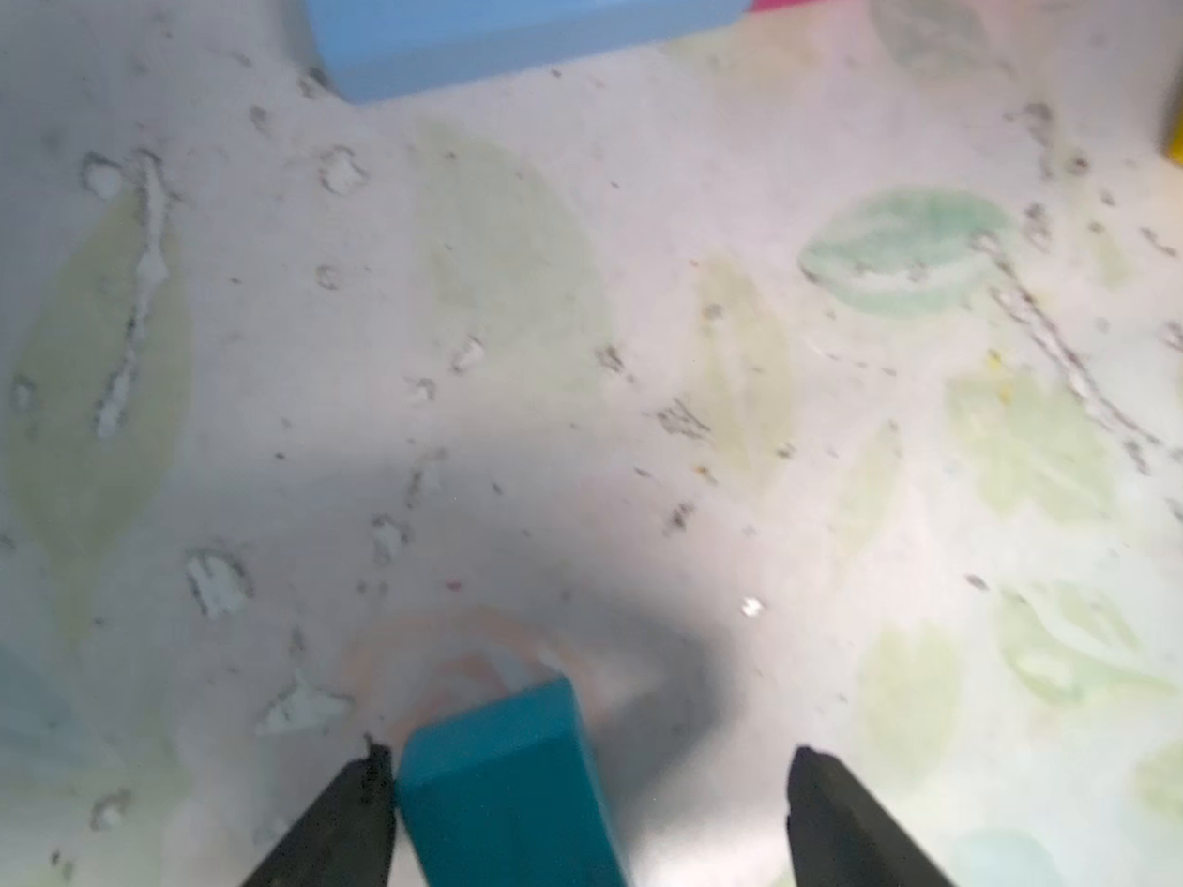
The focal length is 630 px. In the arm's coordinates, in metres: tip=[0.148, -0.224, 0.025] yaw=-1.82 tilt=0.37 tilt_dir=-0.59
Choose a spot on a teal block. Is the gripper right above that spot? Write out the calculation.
Teal block: at (511, 819)
Going straight down, the gripper lands at: (596, 751)
Gap right in the image ≈ -0.012 m
Gap up in the image ≈ -0.004 m
Image right, in the arm's axes = (cos(yaw), sin(yaw)) = (cos(-1.82), sin(-1.82)) = (-0.247, -0.969)
Image up, in the arm's axes = (-sin(yaw), cos(yaw)) = (0.969, -0.247)
Move = gap right × image right + gap up × image up = -0.012 × (-0.247, -0.969) + (-0.004) × (0.969, -0.247) = (-0.001, 0.013) m
New position = tip + move = (0.148, -0.224) + (-0.001, 0.013) = (0.147, -0.211) m
Length of the move = √((-0.001)² + 0.013²) = 0.013 m
Lined up (within 0.02 m)? 0.013 < 0.02, so yes
